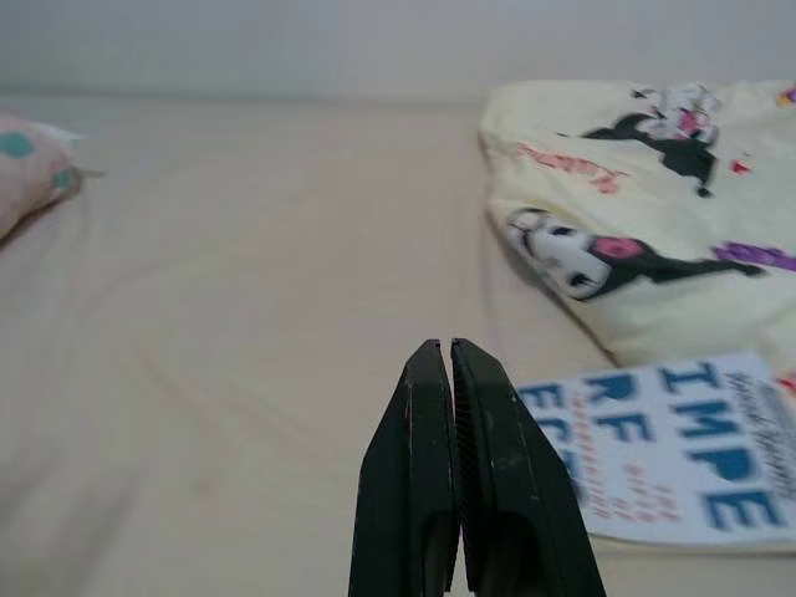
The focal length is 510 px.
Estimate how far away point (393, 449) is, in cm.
7.6
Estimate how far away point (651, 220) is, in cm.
56.5
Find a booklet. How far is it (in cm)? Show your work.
Pixel: (672, 448)
Edge pixels: (657, 367), (657, 544)
Apparent size = 544 - 367 = 177 px
Actual size ≈ 14.1 cm
Depth = focal length * actual size / apparent size = 510 * 14.1 / 177 = 40.6 cm
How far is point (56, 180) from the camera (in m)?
0.671
